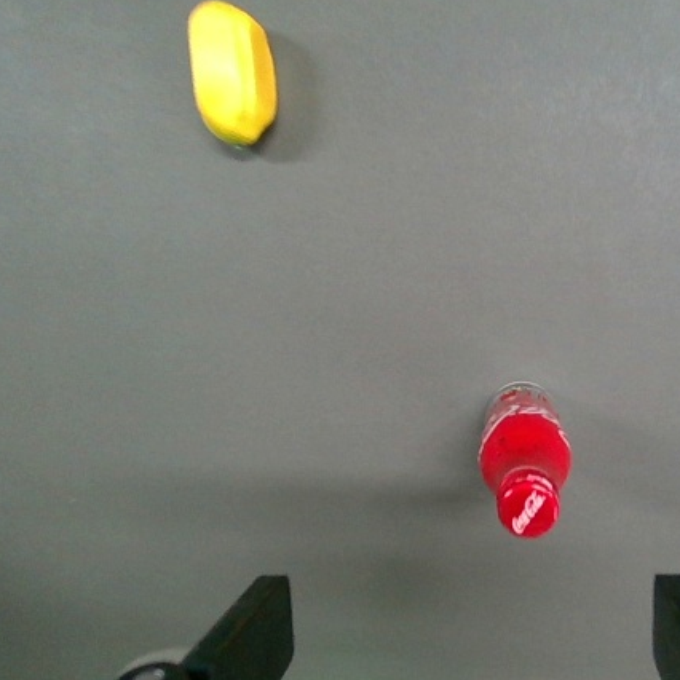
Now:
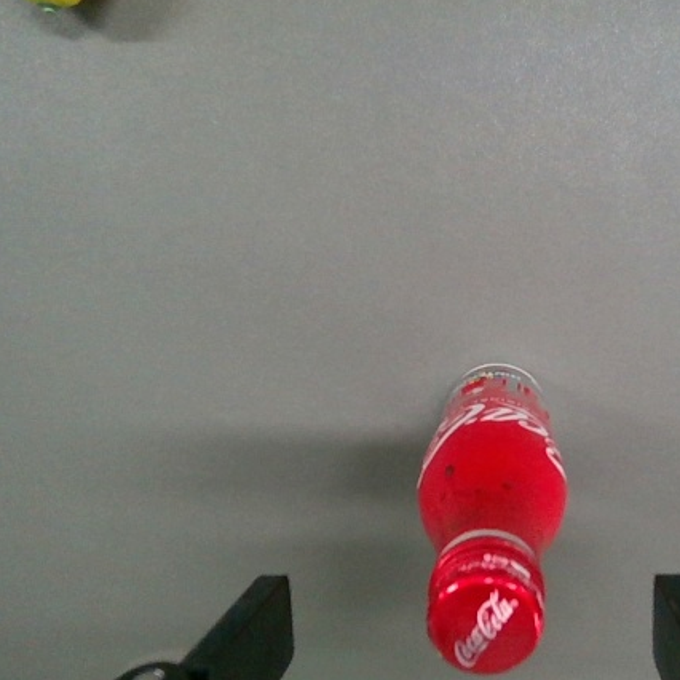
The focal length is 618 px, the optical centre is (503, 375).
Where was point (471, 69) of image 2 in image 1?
[508, 181]
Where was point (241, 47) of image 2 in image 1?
[354, 166]
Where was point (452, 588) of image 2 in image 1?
[512, 488]
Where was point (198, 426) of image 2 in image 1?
[311, 423]
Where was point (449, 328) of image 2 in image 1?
[489, 355]
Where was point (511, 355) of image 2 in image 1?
[532, 375]
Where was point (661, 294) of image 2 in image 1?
[638, 333]
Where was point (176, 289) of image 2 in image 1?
[301, 327]
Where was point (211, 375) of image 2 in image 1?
[322, 387]
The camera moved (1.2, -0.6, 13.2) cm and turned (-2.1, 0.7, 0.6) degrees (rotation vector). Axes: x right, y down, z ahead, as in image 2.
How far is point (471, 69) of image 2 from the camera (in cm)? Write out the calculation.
In image 1: (508, 181)
Lens distortion: small
Without the rotation = (508, 181) rotated by (2.1, -0.7, -0.6) degrees = (498, 156)
Parallax in y = 156 − 69 = 87 px
Pixels from centre = 156 − 375 = -219 px
Depth = (focal length × move down − pixels from centre × move ahead) / parallax = (618 × (-0.6) − (-219) × 13.2) / 87 = (-370.8 − (-2890.8)) / 87 = 2520 / 87 = 29.0 cm
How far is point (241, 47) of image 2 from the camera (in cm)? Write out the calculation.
In image 1: (354, 166)
Lens distortion: small
Without the rotation = (354, 166) rotated by (2.1, -0.7, -0.6) degrees = (342, 141)
Parallax in x = 342 − 241 = 101 px
Pixels from centre = 342 − 503 = -161 px
Depth = (focal length × move right − pixels from centre × move ahead) / parallax = (618 × 1.2 − (-161) × 13.2) / 101 = (741.6 − (-2125.2)) / 101 = 2866.8 / 101 = 28.4 cm
